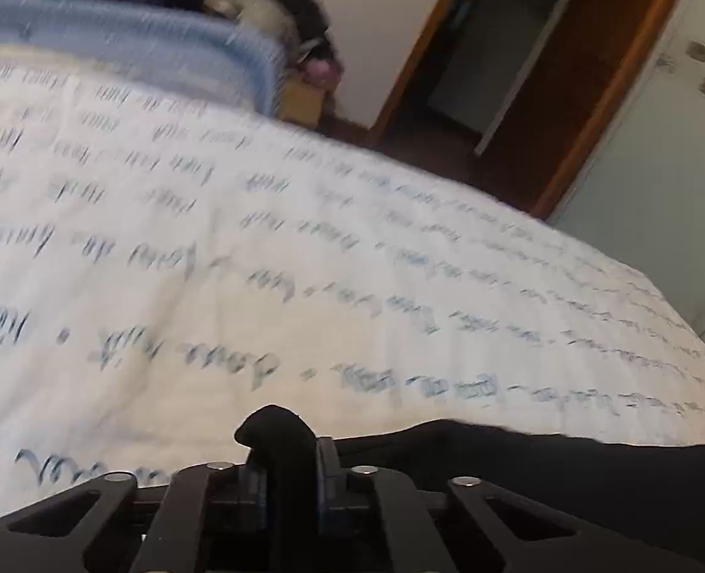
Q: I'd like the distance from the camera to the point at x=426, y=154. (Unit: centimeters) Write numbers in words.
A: Two hundred seventy-nine centimetres.
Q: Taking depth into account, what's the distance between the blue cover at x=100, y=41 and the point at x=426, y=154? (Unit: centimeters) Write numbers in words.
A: Two hundred thirty-two centimetres.
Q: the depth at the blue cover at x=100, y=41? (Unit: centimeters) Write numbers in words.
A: Sixty-eight centimetres.
